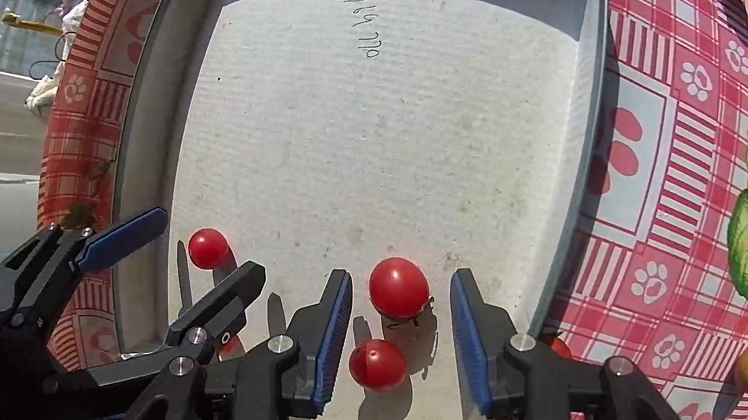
What's the actual width across the tomato?
0.9 in
Find the distance between the red strawberry-print tablecloth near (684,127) and the tomato near (398,287).
A. 5.4 in B. 8.9 in
A
